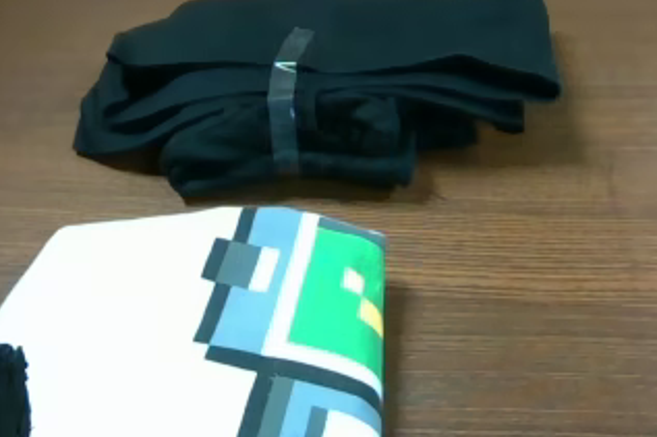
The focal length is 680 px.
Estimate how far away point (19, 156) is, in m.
0.37
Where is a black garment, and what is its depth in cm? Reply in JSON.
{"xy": [313, 88], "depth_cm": 32.8}
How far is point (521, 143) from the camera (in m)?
0.36
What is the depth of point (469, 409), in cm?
24.3
